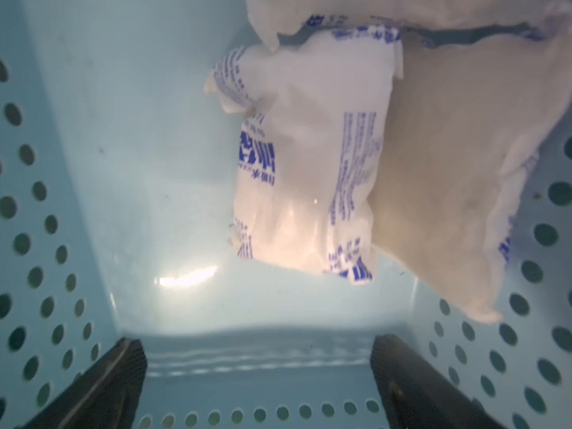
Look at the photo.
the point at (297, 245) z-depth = 11 cm
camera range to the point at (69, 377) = 12 cm
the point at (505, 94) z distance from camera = 9 cm
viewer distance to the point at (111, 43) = 10 cm
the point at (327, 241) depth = 11 cm
